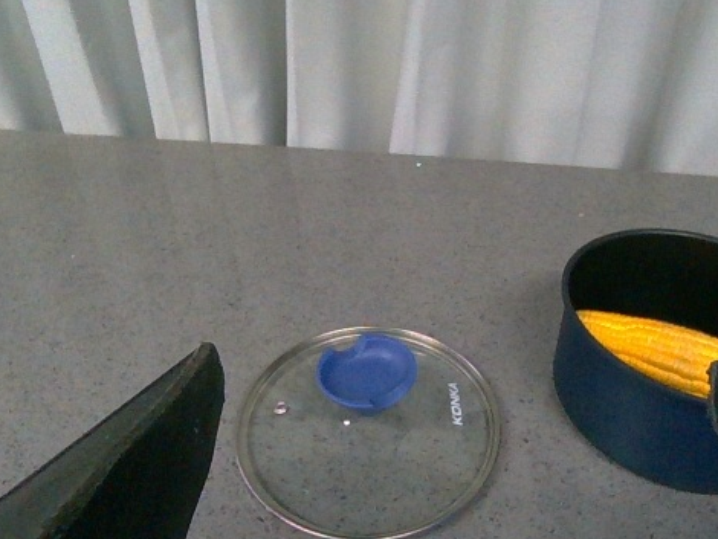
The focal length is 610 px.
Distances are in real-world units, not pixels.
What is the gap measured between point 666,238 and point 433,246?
0.212 m

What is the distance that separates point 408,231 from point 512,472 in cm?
28.4

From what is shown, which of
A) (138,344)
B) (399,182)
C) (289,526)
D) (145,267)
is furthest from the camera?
(399,182)

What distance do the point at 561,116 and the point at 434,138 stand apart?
0.486 feet

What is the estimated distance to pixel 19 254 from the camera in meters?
0.584

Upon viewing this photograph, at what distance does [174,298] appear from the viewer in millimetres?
519

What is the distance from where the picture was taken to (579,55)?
0.624m

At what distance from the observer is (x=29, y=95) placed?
0.825 m

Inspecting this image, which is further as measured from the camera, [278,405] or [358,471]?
[278,405]

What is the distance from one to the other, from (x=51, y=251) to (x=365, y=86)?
37.8 cm

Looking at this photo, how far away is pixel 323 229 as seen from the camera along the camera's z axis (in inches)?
23.73

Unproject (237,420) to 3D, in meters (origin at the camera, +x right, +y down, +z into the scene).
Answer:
(-0.077, 0.096, 0.401)

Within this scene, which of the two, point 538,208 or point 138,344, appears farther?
point 538,208

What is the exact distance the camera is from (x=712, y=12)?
22.73 inches

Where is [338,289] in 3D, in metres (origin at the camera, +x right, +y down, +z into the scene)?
(-0.017, 0.016, 0.520)

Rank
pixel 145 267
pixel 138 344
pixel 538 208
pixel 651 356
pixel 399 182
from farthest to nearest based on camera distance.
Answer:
pixel 399 182, pixel 538 208, pixel 145 267, pixel 138 344, pixel 651 356

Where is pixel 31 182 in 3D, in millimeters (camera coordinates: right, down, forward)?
(-369, -99, 710)

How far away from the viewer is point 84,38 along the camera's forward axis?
2.390 feet

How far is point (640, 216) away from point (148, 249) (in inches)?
19.21

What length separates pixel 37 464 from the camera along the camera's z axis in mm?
385

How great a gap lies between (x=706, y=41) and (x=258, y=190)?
0.499 m

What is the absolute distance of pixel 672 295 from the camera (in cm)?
44.3

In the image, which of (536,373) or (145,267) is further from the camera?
(145,267)
